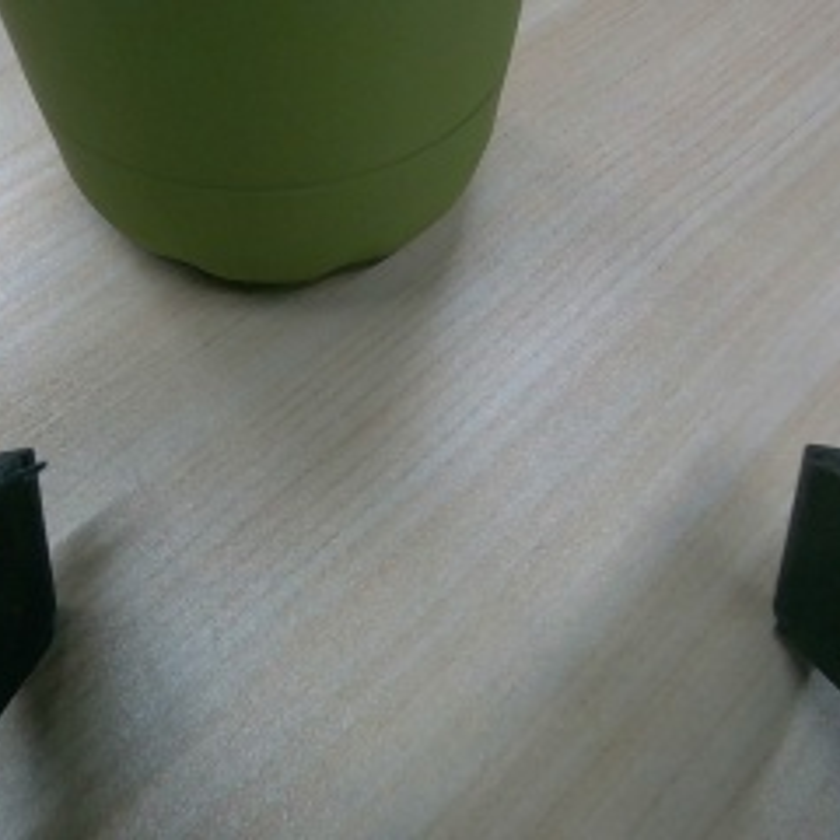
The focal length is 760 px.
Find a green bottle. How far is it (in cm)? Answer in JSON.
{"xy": [274, 124], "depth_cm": 8.8}
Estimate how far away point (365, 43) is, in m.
0.08
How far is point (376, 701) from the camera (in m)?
0.09
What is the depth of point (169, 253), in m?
0.11
